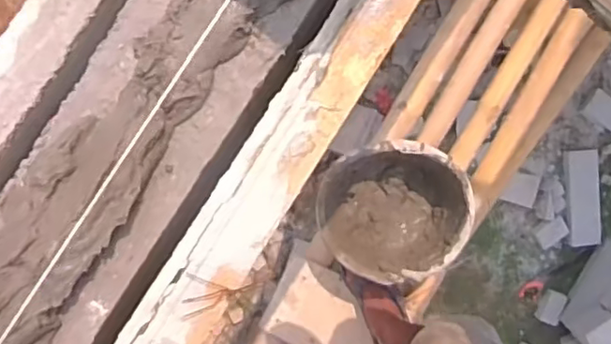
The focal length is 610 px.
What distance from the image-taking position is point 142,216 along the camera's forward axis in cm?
39.2

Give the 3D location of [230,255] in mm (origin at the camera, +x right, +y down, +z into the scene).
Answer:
(-44, 50, 385)

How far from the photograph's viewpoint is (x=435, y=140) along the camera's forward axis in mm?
1319

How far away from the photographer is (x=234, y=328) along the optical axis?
1.36 metres

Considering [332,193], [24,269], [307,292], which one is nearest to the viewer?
[24,269]

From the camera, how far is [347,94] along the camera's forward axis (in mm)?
379

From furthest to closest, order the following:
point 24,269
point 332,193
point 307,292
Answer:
point 307,292, point 332,193, point 24,269

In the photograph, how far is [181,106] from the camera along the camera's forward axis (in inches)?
14.88

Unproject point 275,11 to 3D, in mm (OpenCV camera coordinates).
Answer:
(-18, -100, 375)

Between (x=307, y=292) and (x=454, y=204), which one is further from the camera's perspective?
(x=307, y=292)

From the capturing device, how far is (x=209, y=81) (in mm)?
379

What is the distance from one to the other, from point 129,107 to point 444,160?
2.776 ft

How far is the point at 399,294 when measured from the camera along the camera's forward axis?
1.29 meters

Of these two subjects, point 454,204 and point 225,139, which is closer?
point 225,139

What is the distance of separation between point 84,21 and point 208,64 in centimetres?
8.2

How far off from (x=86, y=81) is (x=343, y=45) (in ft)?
0.52

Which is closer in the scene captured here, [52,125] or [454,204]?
[52,125]

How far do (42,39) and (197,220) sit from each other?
0.475 ft

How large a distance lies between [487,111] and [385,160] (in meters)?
0.27

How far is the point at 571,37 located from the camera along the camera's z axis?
1.29 meters

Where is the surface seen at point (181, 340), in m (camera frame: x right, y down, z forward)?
(-0.073, 0.101, 0.389)

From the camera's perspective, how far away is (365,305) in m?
1.28

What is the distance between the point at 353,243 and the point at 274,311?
0.794 feet
